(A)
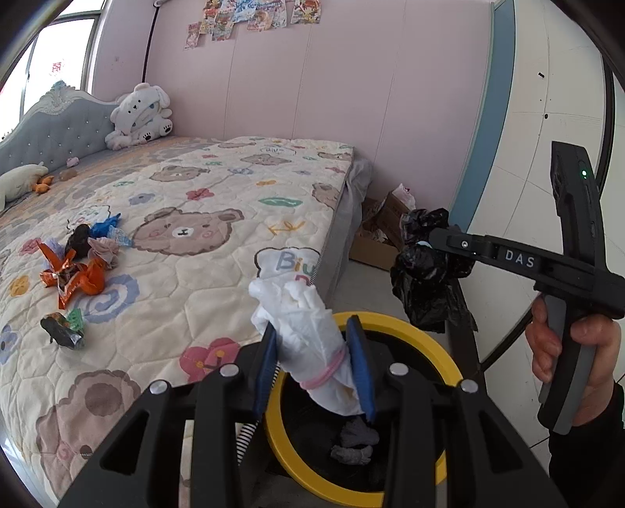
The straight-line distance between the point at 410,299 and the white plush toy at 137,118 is 237.6 cm.
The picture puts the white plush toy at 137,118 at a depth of 135.4 cm.
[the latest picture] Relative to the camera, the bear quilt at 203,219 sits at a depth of 46.4 cm.
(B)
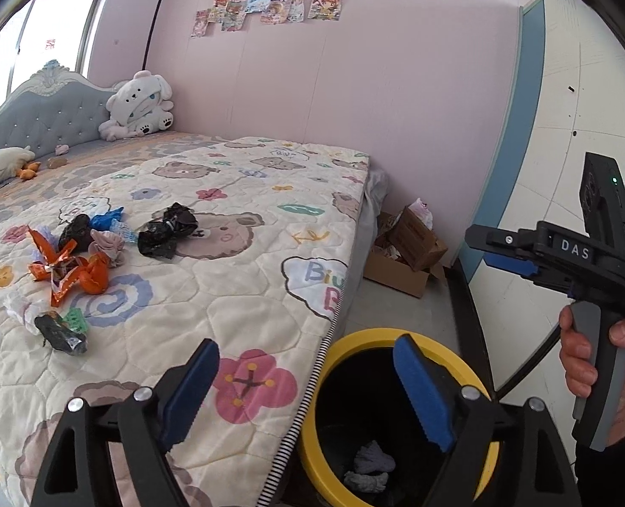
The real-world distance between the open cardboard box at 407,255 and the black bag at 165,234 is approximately 132.2 cm.
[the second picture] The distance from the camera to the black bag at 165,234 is 37.9 cm.
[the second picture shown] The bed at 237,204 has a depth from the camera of 57.7 cm.
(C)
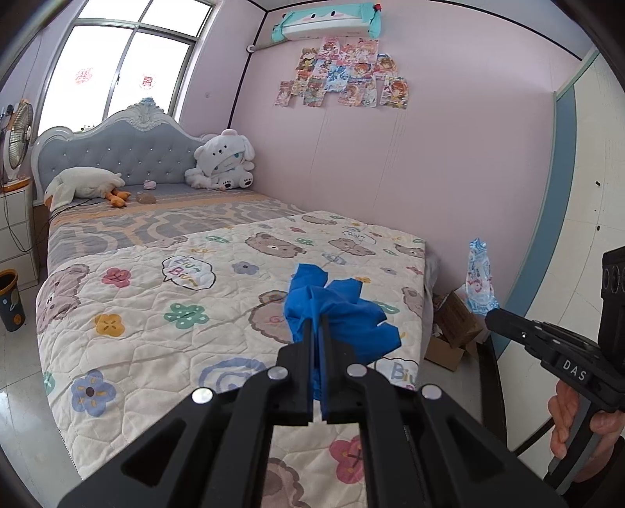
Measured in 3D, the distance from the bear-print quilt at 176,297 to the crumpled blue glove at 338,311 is 46.9 cm.
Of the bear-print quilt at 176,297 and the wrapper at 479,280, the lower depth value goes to the wrapper.
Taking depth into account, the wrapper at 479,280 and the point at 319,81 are 219.4 cm apart.
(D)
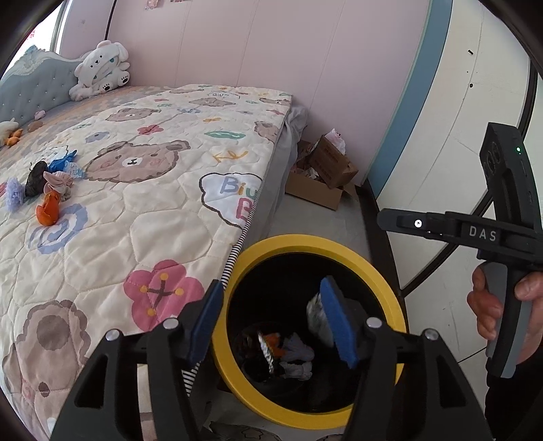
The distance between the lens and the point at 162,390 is 4.3 cm.
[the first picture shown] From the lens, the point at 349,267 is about 140.7 cm away.
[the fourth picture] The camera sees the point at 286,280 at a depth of 35.6 cm.
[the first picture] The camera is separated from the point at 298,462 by 17.5 cm.
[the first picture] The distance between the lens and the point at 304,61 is 120.4 cm.
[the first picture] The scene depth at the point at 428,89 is 108.9 cm.
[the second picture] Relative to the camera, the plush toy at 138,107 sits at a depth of 151.5 cm.
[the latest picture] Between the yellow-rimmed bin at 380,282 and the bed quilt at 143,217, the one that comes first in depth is the bed quilt.
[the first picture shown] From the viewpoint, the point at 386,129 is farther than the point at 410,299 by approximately 118.4 cm.
